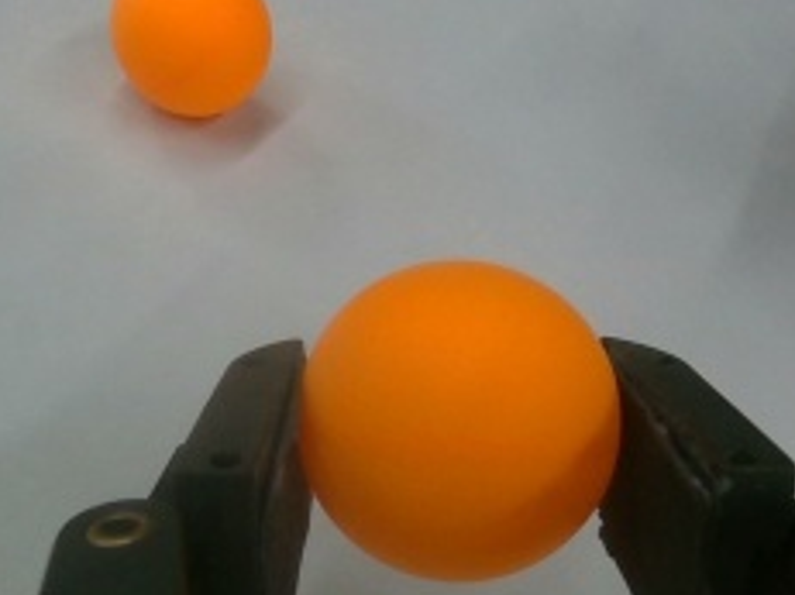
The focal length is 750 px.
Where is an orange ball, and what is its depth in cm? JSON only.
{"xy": [462, 397], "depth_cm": 7.0}
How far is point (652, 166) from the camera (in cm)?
24.6
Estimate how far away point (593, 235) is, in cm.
22.0
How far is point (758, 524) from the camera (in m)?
0.063
